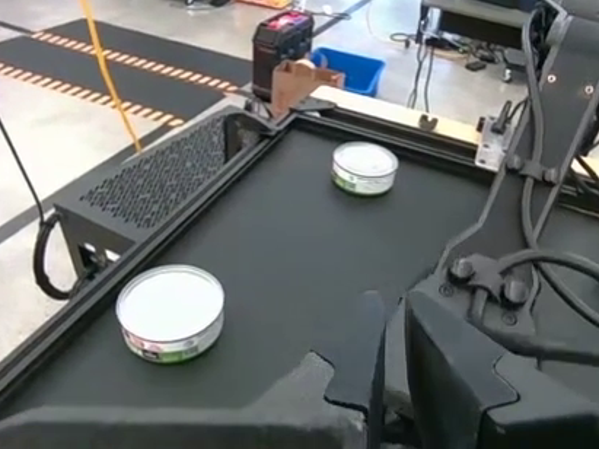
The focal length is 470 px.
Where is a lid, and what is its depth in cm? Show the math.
Pixel: (168, 306)
Endpoints: (117, 303), (222, 303)
Apparent span = 222 - 117 = 105 px
Actual span ~ 8.5 cm
Distance = focal length * actual span / apparent span = 470 * 8.5 / 105 = 38.0 cm
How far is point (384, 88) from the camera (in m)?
2.959
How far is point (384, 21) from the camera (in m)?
4.061
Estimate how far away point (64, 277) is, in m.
1.440
